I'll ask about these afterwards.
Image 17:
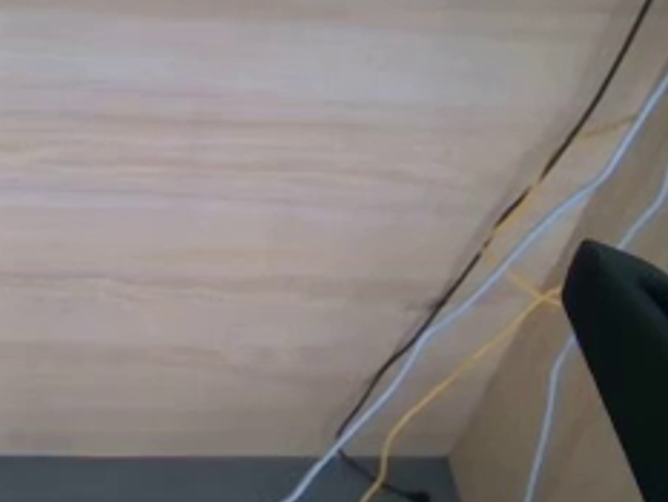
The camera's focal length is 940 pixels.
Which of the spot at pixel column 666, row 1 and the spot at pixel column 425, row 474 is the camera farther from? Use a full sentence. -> Comparing how far the spot at pixel column 666, row 1 and the spot at pixel column 425, row 474 are from the camera, the farther is the spot at pixel column 425, row 474.
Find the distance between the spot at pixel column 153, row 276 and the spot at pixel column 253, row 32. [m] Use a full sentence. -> The distance of the spot at pixel column 153, row 276 from the spot at pixel column 253, row 32 is about 0.29 metres.
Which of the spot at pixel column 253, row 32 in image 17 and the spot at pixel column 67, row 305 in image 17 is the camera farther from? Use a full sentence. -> Of the two, the spot at pixel column 253, row 32 in image 17 and the spot at pixel column 67, row 305 in image 17, the farther is the spot at pixel column 67, row 305 in image 17.
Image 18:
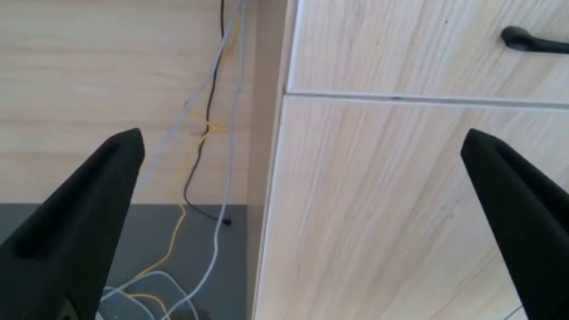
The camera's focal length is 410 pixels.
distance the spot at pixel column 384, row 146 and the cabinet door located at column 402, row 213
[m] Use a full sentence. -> Measured in 3D, the distance from the spot at pixel column 384, row 146 to the cabinet door located at column 402, row 213 is 0.13 metres.
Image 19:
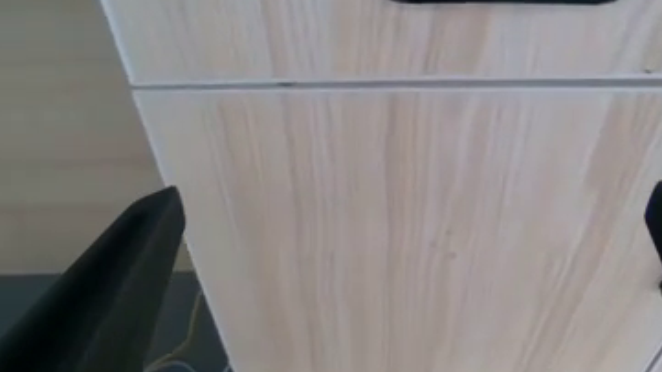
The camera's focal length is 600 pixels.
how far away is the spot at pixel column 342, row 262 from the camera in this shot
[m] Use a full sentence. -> The spot at pixel column 342, row 262 has a depth from the camera of 0.55 metres.
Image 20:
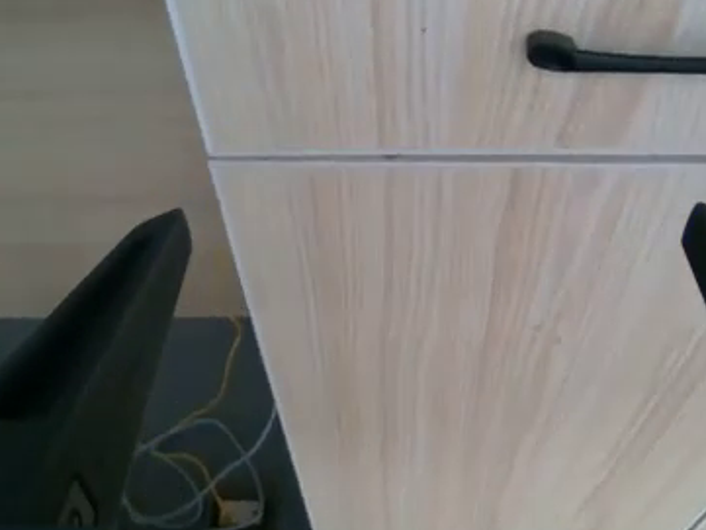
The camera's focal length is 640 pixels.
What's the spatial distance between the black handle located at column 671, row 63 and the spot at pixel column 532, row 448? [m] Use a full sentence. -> The real-world distance between the black handle located at column 671, row 63 and the spot at pixel column 532, row 448 is approximately 0.46 metres.
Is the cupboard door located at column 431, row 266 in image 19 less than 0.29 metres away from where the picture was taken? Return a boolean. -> false
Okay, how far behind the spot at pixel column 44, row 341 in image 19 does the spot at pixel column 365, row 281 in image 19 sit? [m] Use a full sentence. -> From the camera, the spot at pixel column 365, row 281 in image 19 is more distant than the spot at pixel column 44, row 341 in image 19 by 0.48 metres.
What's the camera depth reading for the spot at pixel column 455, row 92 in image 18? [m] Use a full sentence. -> The depth of the spot at pixel column 455, row 92 in image 18 is 0.38 metres.
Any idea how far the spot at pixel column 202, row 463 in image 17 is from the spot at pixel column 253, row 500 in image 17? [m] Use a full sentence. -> From the spot at pixel column 202, row 463 in image 17 to the spot at pixel column 253, row 500 in image 17 it is 0.08 metres.
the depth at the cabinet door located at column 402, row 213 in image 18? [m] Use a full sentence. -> Measured from the camera, the cabinet door located at column 402, row 213 in image 18 is 0.52 metres away.
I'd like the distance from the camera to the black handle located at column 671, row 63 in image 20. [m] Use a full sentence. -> The distance from the camera to the black handle located at column 671, row 63 in image 20 is 0.29 metres.
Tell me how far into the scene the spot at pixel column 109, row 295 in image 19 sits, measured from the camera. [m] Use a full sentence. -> From the lens, the spot at pixel column 109, row 295 in image 19 is about 0.09 metres away.
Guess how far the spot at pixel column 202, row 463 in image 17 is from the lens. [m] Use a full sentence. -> The range from the camera to the spot at pixel column 202, row 463 in image 17 is 1.18 metres.
